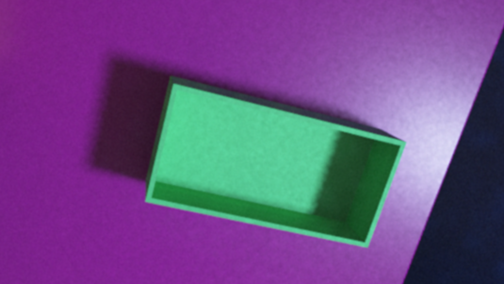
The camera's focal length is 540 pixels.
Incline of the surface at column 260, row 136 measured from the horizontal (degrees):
0 deg
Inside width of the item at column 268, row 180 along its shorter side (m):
0.045 metres
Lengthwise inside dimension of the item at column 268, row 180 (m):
0.096 metres
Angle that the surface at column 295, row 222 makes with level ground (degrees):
90 deg
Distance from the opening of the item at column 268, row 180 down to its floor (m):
0.025 metres
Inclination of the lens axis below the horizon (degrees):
73 deg
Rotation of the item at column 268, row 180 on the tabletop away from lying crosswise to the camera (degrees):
16 deg
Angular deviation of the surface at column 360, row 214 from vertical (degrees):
0 deg
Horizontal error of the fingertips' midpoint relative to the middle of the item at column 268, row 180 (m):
0.031 metres
